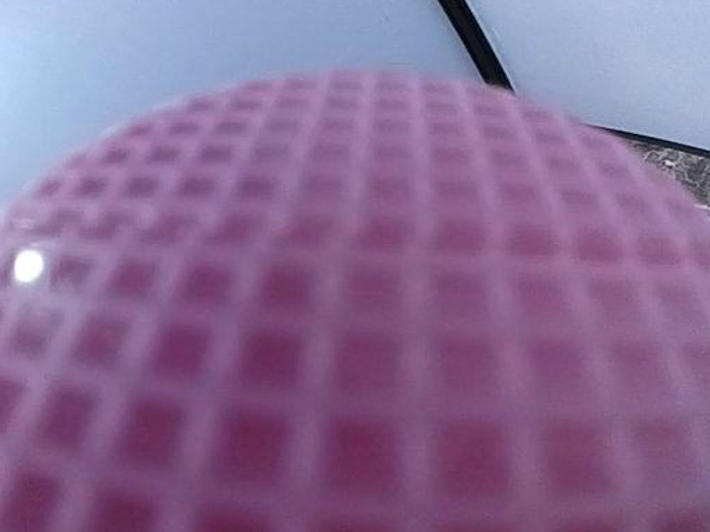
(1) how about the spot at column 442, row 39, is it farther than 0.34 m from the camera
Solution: yes
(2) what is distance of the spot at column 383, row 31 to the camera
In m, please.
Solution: 0.676 m, roughly.
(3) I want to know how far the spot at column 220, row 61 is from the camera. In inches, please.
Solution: Around 23.4 in.
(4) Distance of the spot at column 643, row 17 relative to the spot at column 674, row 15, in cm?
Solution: approx 4.5 cm
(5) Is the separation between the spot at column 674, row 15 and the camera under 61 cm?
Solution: yes
